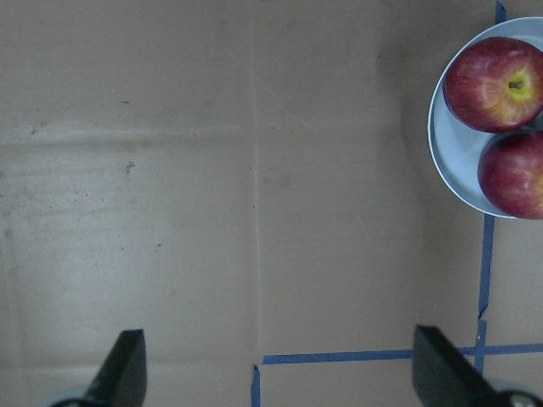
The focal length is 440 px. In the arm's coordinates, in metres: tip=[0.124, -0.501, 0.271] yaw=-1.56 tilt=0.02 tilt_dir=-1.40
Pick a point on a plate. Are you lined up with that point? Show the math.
Plate: pixel (457, 146)
Spot straight below the gripper: (253, 212)
Gap right in the picture ≈ 0.196 m
Gap up in the picture ≈ 0.061 m
Picture right, in the arm's axes = (cos(yaw), sin(yaw)) = (cos(-1.56), sin(-1.56)) = (0.011, -1.000)
Picture up, in the arm's axes = (-sin(yaw), cos(yaw)) = (1.000, 0.011)
Move = gap right × picture right + gap up × picture up = 0.196 × (0.011, -1.000) + 0.061 × (1.000, 0.011) = (0.063, -0.195) m
Goal = tip + move = (0.124, -0.501) + (0.063, -0.195) = (0.187, -0.696) m
Distance to move = √(0.063² + (-0.195)²) = 0.205 m
Lined up (within 0.02 m)? 0.205 ≥ 0.02, so no
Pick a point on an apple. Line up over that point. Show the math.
Apple: pixel (493, 89)
Spot straight below the gripper: (253, 212)
Gap right in the picture ≈ 0.189 m
Gap up in the picture ≈ 0.108 m
Picture right, in the arm's axes = (cos(yaw), sin(yaw)) = (cos(-1.56), sin(-1.56)) = (0.011, -1.000)
Picture up, in the arm's axes = (-sin(yaw), cos(yaw)) = (1.000, 0.011)
Move = gap right × picture right + gap up × picture up = 0.189 × (0.011, -1.000) + 0.108 × (1.000, 0.011) = (0.110, -0.188) m
Goal = tip + move = (0.124, -0.501) + (0.110, -0.188) = (0.234, -0.689) m
Distance to move = √(0.110² + (-0.188)²) = 0.218 m
Lined up to begin with (within 0.02 m)? 0.218 ≥ 0.02, so no
